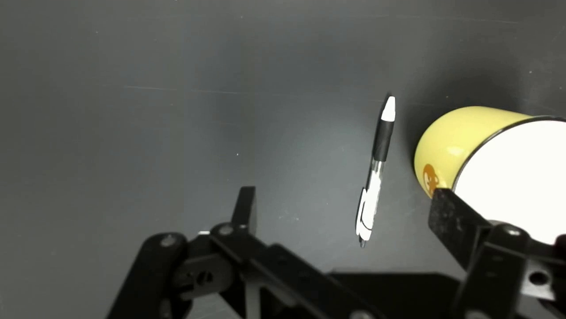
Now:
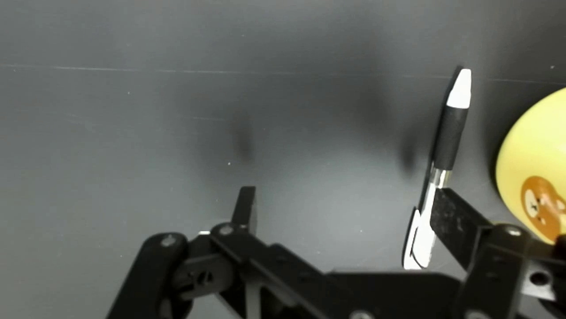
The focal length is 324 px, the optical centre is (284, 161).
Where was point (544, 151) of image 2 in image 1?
[433, 149]
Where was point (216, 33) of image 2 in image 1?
[231, 68]
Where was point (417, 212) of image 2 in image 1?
[364, 190]
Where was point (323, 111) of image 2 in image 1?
[300, 121]
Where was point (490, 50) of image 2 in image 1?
[407, 85]
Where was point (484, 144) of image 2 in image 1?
[406, 143]
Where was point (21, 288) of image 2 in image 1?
[76, 246]
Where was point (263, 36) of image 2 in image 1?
[262, 70]
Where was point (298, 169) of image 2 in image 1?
[283, 160]
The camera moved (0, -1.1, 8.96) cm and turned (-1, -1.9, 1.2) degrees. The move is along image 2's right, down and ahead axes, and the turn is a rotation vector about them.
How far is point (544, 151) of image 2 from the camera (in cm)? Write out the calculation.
In image 1: (433, 149)
Lens distortion: small
Corrected for the turn = (433, 149) rotated by (1, 1.9, -1.2) degrees = (446, 140)
Shift in x = 446 - 544 = -98 px
Pixels from centre = 446 - 284 = 162 px
Depth = (focal length × move right - pixels from centre × move ahead) / shift = (324 × 0 - 162 × 8.96) / (-98) = (0 - 1451.52) / (-98) = -1451.52 / (-98) = 14.8 cm
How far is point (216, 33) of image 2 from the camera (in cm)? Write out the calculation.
In image 1: (231, 68)
Lens distortion: small
Corrected for the turn = (231, 68) rotated by (1, 1.9, -1.2) degrees = (240, 63)
Shift in y = 63 - 33 = 30 px
Pixels from centre = 63 - 161 = -98 px
Depth = (focal length × move down - pixels from centre × move ahead) / shift = (324 × (-1.1) - (-98) × 8.96) / 30 = (-356.4 - (-878.08)) / 30 = 521.68 / 30 = 17.4 cm
